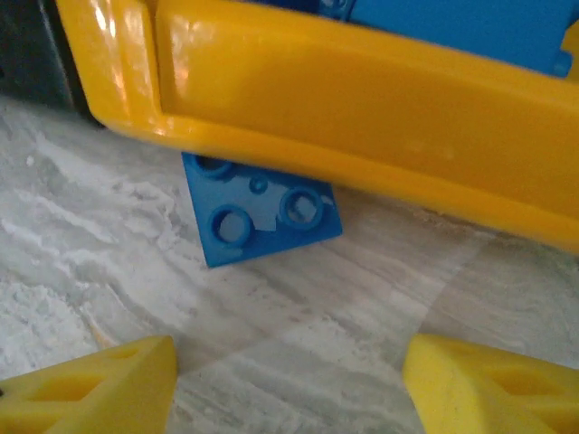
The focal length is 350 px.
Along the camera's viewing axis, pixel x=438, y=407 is 8 centimetres out.
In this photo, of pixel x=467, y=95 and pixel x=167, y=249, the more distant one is pixel x=167, y=249.
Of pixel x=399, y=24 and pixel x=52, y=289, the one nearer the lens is pixel x=399, y=24.
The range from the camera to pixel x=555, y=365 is 7 centimetres.
